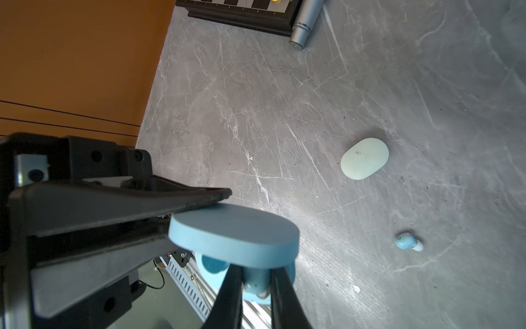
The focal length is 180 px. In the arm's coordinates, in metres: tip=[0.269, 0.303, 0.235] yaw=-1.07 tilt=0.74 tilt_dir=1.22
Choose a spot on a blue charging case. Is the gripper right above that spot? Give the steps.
Blue charging case: at (233, 236)
Where the gripper would land: (329, 202)
Offset right in the picture ≈ 0.008 m, after correcting for the viewing angle (in raw pixels, the point is left of the landing spot)
Offset up in the picture ≈ 0.022 m, after correcting for the viewing angle (in raw pixels, the point is below the landing spot)
Picture right, in the arm's axes = (cos(yaw), sin(yaw)) = (cos(-1.07), sin(-1.07)) = (0.480, -0.877)
Picture up, in the arm's axes = (-sin(yaw), cos(yaw)) = (0.877, 0.480)
Move = offset right · picture right + offset up · picture up = 0.008 · (0.480, -0.877) + 0.022 · (0.877, 0.480) = (0.023, 0.004) m
New position = tip + move = (0.269, 0.303) + (0.023, 0.004) = (0.292, 0.307) m
Distance to move = √(0.023² + 0.004²) = 0.023 m
Lined up (within 0.02 m)? 0.023 ≥ 0.02, so no
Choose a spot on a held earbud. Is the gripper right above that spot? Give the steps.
Held earbud: at (255, 284)
Where the gripper would land: (329, 202)
Offset right in the picture ≈ 0.007 m, after correcting for the viewing angle (in raw pixels, the point is left of the landing spot)
Offset up in the picture ≈ -0.002 m
Picture right, in the arm's axes = (cos(yaw), sin(yaw)) = (cos(-1.07), sin(-1.07)) = (0.480, -0.877)
Picture up, in the arm's axes = (-sin(yaw), cos(yaw)) = (0.877, 0.480)
Move = offset right · picture right + offset up · picture up = 0.007 · (0.480, -0.877) + (-0.002) · (0.877, 0.480) = (0.002, -0.007) m
New position = tip + move = (0.269, 0.303) + (0.002, -0.007) = (0.271, 0.296) m
Distance to move = √(0.002² + (-0.007)²) = 0.007 m
Lined up (within 0.02 m)? 0.007 < 0.02, so yes
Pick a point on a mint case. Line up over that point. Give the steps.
Mint case: at (364, 158)
Where the gripper would land: (329, 202)
Offset right in the picture ≈ 0.050 m
Offset up in the picture ≈ 0.060 m
Picture right, in the arm's axes = (cos(yaw), sin(yaw)) = (cos(-1.07), sin(-1.07)) = (0.480, -0.877)
Picture up, in the arm's axes = (-sin(yaw), cos(yaw)) = (0.877, 0.480)
Move = offset right · picture right + offset up · picture up = 0.050 · (0.480, -0.877) + 0.060 · (0.877, 0.480) = (0.077, -0.015) m
New position = tip + move = (0.269, 0.303) + (0.077, -0.015) = (0.346, 0.288) m
Distance to move = √(0.077² + (-0.015)²) = 0.078 m
Already lined up (within 0.02 m)? 0.078 ≥ 0.02, so no
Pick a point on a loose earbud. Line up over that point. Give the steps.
Loose earbud: at (405, 241)
Where the gripper would land: (329, 202)
Offset right in the picture ≈ 0.090 m
Offset up in the picture ≈ -0.036 m
Picture right, in the arm's axes = (cos(yaw), sin(yaw)) = (cos(-1.07), sin(-1.07)) = (0.480, -0.877)
Picture up, in the arm's axes = (-sin(yaw), cos(yaw)) = (0.877, 0.480)
Move = offset right · picture right + offset up · picture up = 0.090 · (0.480, -0.877) + (-0.036) · (0.877, 0.480) = (0.012, -0.096) m
New position = tip + move = (0.269, 0.303) + (0.012, -0.096) = (0.281, 0.207) m
Distance to move = √(0.012² + (-0.096)²) = 0.097 m
Already lined up (within 0.02 m)? 0.097 ≥ 0.02, so no
